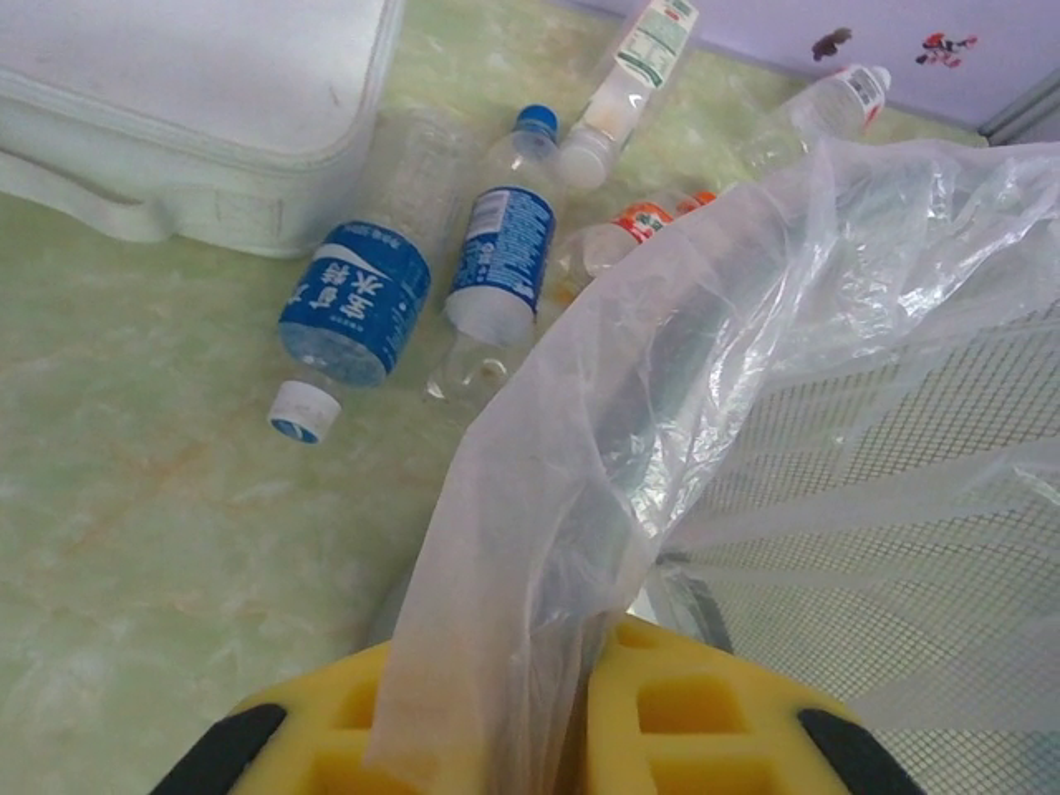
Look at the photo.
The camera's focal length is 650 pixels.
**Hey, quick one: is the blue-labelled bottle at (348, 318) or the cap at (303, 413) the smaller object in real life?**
The cap.

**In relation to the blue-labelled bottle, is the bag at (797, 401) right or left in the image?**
Right.

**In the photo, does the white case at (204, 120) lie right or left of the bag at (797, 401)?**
Left.

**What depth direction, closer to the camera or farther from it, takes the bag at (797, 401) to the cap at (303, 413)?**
Farther.

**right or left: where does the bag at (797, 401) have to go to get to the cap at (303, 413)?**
Left.

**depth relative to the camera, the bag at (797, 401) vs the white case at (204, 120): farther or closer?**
Closer.

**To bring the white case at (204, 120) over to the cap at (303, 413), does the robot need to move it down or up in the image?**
Down.

